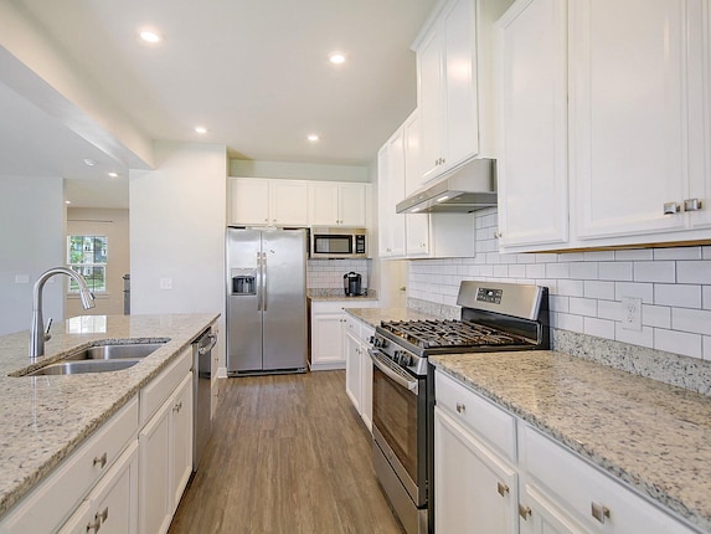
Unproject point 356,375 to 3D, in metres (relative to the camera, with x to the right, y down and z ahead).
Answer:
(0.01, 0.87, 2.90)

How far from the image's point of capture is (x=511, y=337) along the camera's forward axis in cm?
176

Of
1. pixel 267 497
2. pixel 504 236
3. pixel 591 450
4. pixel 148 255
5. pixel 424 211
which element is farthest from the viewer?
pixel 148 255

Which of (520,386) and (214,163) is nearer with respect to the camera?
(520,386)

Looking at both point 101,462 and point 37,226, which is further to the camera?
point 37,226

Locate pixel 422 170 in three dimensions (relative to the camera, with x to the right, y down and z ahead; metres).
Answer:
(0.41, -0.59, 2.24)

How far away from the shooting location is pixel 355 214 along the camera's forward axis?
189 inches

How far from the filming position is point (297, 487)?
84.1 inches

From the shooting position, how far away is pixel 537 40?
1.38 m

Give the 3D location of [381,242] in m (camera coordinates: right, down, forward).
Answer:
(0.23, -0.22, 3.31)

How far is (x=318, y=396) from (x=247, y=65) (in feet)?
9.58

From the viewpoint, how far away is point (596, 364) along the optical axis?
4.64 feet

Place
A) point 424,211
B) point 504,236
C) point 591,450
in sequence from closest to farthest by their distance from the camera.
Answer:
point 591,450
point 504,236
point 424,211

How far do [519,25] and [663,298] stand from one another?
3.83 ft

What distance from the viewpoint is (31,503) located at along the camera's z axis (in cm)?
70

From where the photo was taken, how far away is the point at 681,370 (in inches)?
44.9

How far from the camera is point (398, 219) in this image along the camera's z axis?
2.87 meters

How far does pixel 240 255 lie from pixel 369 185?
192cm

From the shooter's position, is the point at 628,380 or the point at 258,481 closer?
the point at 628,380

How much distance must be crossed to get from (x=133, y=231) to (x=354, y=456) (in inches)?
133

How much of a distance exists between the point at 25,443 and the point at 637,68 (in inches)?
70.8

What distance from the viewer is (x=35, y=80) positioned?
80.6 inches

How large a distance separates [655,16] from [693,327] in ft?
2.91
